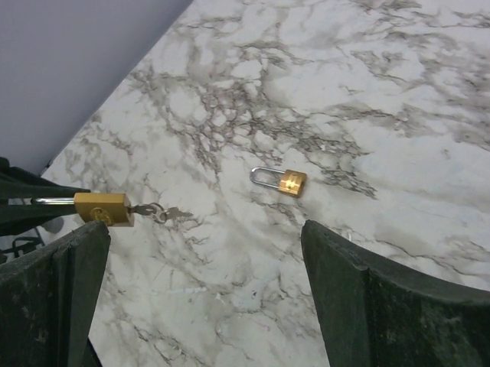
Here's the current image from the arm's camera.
### Should the jaws be shifted right to match up with the small brass padlock near (293, 179)? (Y/N)
Y

### Along the direction of approach, how far does the small brass padlock near (293, 179) lie ahead of the tips?
~18.1 centimeters

